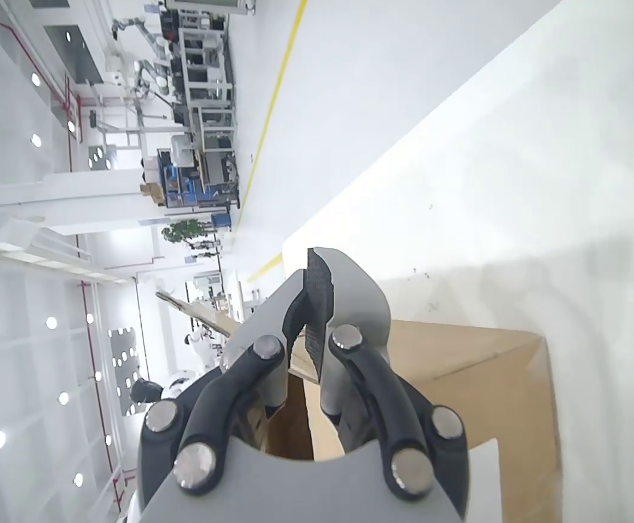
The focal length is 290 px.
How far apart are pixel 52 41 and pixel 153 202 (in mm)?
4208

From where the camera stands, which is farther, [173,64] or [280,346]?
[173,64]

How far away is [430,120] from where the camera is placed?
0.896 feet

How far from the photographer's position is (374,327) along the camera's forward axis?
0.10 m

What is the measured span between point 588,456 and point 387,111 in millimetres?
1369

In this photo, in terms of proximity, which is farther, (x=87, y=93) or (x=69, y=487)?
(x=87, y=93)

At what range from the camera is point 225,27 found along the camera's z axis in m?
4.28

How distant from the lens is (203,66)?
4.25 m

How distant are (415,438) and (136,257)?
27.387ft

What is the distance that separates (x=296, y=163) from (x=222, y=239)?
4721mm

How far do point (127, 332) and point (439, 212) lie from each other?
837.1cm

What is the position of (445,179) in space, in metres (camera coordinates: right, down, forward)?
(0.118, -0.077, 0.269)

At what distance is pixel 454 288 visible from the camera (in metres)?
0.28

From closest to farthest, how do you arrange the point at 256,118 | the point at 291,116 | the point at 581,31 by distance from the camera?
the point at 581,31 < the point at 291,116 < the point at 256,118

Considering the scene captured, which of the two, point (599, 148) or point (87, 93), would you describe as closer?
point (599, 148)

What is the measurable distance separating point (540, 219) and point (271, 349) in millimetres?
210

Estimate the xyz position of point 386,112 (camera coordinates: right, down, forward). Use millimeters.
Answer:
(304, -664, 1291)

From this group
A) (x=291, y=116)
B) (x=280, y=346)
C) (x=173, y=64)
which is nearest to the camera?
(x=280, y=346)

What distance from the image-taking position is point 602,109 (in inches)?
5.98

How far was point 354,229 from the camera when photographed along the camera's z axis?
0.46 m

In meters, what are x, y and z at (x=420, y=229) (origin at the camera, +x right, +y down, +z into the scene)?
(0.110, -0.034, 0.312)

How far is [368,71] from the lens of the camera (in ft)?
4.44

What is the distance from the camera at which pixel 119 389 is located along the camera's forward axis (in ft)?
21.91
